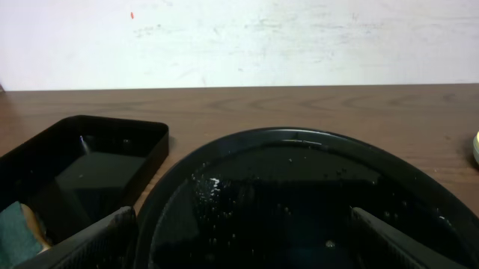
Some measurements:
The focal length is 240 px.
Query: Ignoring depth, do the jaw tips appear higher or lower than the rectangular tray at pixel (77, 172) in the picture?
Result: lower
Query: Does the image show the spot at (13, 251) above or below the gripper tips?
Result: below
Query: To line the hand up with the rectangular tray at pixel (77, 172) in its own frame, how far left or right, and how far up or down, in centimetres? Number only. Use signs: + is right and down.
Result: (-23.8, 13.2)
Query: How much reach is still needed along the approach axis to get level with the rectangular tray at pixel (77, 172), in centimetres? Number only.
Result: 22.0
